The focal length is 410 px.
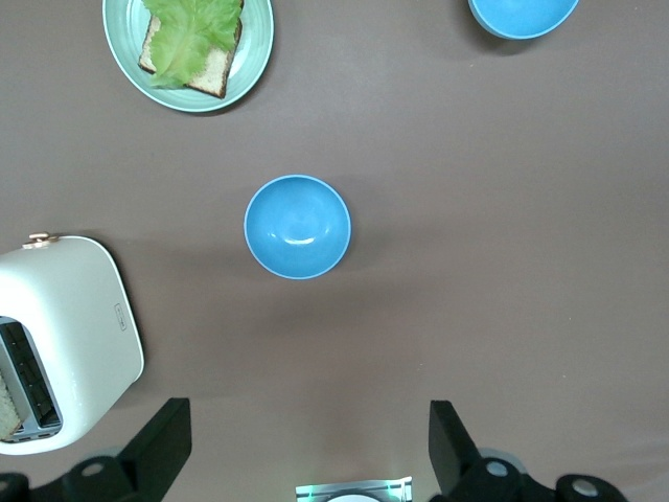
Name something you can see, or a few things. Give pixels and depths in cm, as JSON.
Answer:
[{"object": "blue bowl", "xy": [298, 226], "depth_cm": 55.0}]

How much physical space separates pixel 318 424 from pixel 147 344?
0.948 ft

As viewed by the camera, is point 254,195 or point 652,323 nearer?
point 254,195

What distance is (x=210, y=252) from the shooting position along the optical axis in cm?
56.6

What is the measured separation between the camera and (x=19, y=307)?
40.3cm

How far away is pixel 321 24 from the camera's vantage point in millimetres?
497

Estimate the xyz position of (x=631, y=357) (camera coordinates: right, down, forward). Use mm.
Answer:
(461, 159, 629)

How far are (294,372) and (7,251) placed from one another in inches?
17.20

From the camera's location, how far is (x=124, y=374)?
0.541m

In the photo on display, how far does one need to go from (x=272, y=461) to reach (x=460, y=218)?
0.488 meters

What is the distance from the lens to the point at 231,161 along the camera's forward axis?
1.759 ft

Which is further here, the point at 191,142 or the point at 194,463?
the point at 194,463

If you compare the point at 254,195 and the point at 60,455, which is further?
the point at 60,455

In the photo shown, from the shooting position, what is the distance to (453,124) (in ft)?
1.747

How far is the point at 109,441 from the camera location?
64.0 centimetres

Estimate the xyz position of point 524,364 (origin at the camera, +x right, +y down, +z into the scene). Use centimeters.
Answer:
(29.0, 16.9, 62.6)

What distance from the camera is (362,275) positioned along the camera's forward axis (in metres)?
0.581

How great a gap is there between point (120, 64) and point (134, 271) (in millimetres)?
268
